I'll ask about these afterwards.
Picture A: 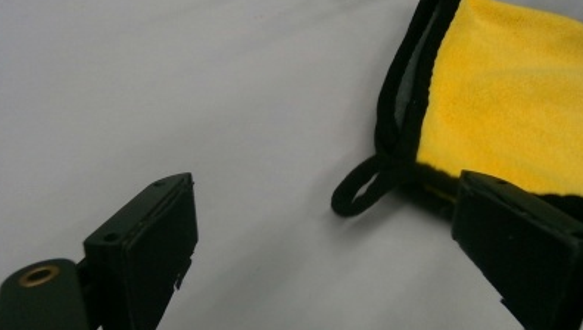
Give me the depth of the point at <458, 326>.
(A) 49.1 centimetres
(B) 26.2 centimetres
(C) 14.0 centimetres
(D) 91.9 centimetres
C
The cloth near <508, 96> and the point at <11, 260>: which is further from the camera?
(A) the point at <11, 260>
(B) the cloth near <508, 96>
B
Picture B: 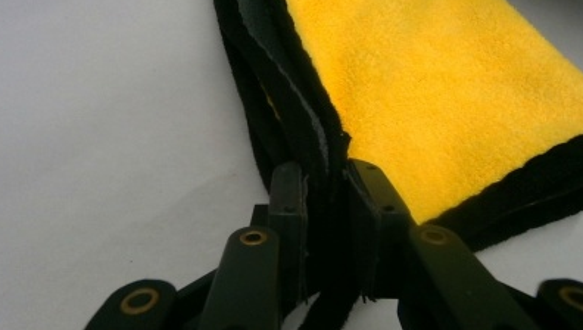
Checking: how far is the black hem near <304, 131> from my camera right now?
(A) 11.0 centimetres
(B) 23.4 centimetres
A
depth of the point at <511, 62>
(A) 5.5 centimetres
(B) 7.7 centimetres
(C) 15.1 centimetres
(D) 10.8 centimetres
C
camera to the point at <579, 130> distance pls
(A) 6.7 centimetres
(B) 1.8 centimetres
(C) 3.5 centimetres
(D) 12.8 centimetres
D
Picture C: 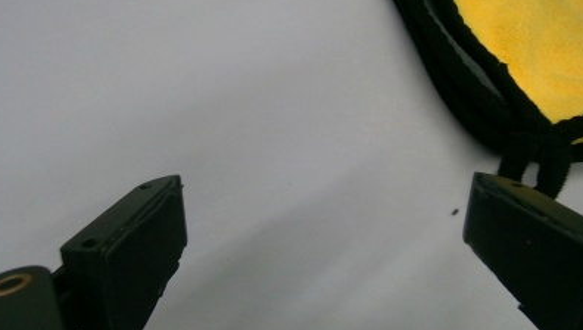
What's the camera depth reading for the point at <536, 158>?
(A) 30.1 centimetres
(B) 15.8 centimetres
B
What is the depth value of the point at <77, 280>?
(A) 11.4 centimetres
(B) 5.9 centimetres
B
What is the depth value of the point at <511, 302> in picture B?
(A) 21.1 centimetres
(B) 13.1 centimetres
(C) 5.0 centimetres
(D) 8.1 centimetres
C
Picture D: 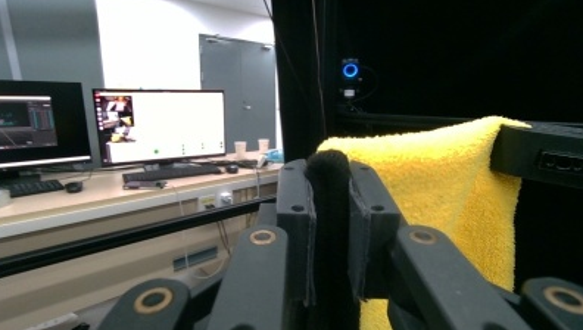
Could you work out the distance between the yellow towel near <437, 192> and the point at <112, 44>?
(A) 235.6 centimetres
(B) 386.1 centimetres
B
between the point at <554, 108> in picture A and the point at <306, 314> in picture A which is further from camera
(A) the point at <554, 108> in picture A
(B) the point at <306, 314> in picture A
A
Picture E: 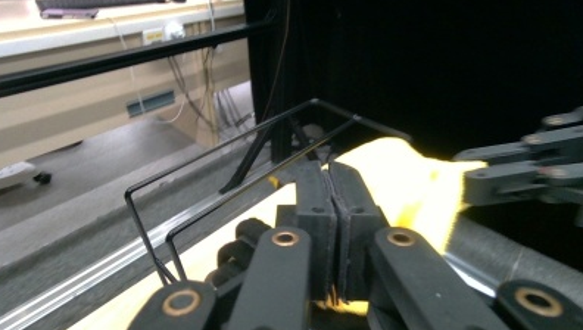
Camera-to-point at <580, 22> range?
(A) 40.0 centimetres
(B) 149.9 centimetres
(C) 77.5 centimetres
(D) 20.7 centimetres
C
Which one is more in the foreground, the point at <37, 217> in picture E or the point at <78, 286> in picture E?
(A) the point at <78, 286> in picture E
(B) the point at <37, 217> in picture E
A
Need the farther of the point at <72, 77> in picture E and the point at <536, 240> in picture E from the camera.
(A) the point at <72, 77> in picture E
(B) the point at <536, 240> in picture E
B
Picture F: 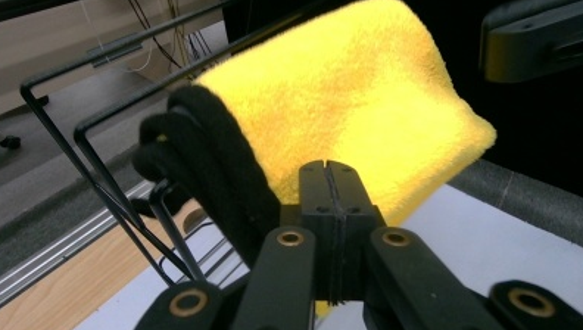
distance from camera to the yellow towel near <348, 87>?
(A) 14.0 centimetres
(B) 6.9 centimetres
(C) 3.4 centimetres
A
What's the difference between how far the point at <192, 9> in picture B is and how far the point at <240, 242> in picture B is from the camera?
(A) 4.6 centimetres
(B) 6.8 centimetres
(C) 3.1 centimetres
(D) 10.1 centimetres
D
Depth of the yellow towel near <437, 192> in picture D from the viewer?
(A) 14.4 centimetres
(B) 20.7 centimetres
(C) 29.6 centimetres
A
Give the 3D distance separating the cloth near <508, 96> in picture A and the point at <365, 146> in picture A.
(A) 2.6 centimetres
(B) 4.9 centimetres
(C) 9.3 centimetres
C
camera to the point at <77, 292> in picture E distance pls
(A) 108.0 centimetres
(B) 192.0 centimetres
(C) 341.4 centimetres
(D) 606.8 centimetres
A
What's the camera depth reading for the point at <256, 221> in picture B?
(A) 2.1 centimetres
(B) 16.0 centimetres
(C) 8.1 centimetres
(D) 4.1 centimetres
C
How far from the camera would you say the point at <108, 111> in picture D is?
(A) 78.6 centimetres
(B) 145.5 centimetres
B
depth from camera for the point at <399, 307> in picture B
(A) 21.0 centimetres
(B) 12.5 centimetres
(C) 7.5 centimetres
C
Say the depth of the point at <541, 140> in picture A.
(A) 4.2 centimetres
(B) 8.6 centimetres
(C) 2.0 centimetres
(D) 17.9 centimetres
D
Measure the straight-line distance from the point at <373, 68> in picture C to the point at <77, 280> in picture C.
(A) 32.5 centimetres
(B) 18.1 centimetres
B
